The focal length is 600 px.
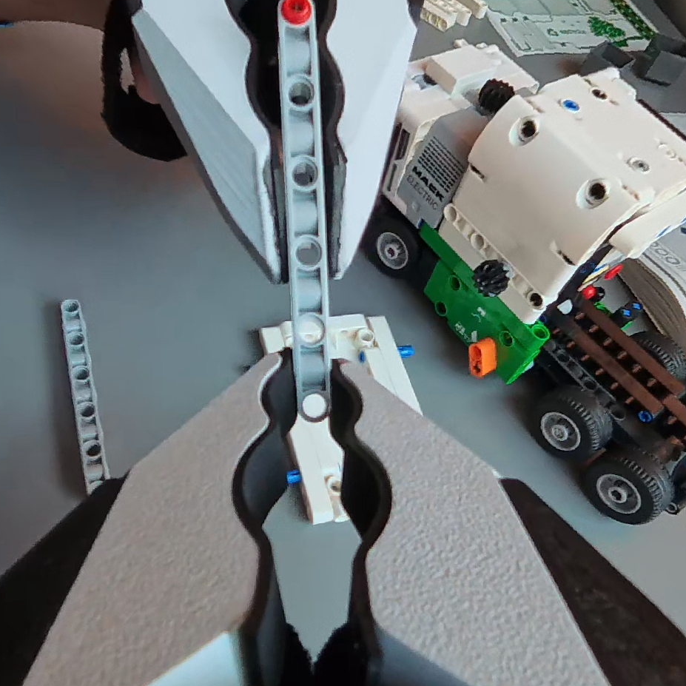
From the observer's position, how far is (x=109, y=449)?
0.212 m

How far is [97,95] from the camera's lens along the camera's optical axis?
325 mm

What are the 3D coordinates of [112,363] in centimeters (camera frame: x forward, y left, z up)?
(23.3, 9.2, -1.1)

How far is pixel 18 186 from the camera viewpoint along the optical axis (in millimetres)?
277

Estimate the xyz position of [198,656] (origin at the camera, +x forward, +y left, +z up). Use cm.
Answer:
(6.2, 1.7, -3.6)

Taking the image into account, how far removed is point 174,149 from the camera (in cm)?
18.9

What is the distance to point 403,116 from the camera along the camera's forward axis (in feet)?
0.804

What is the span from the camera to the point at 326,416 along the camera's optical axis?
134 millimetres

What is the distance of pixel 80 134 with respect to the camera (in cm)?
30.6

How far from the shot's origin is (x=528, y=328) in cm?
23.5

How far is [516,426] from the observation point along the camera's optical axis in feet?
0.847
